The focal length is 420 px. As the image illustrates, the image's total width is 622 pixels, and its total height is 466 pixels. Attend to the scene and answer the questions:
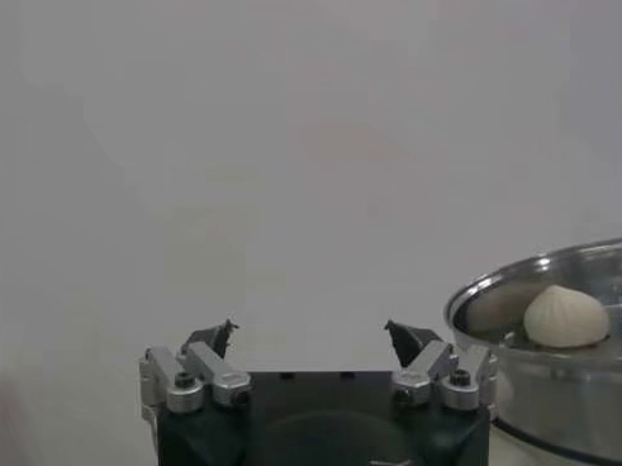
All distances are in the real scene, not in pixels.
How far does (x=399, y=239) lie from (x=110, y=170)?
1.490 ft

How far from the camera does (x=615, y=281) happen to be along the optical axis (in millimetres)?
462

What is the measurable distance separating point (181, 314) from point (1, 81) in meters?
0.440

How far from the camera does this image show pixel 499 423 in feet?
1.110

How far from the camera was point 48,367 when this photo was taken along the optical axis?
637 mm

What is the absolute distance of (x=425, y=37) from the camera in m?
0.634

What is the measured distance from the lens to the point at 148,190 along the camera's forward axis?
620mm

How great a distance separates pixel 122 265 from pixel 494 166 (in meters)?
0.595

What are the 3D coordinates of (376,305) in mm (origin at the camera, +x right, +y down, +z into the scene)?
(103, 114, 663)

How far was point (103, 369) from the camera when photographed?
64.4 cm

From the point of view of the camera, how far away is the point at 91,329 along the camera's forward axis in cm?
63.5

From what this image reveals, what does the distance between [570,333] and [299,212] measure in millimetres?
374

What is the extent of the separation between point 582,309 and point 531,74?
0.393 meters

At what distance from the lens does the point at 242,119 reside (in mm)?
622

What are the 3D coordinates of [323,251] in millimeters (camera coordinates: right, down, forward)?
(18, 28, 648)

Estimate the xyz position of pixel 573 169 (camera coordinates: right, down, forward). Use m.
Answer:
(0.408, -0.100, 0.668)

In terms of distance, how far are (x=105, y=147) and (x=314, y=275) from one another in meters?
0.372

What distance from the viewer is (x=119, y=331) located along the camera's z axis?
0.638 metres

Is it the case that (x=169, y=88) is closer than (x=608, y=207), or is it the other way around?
(x=169, y=88)
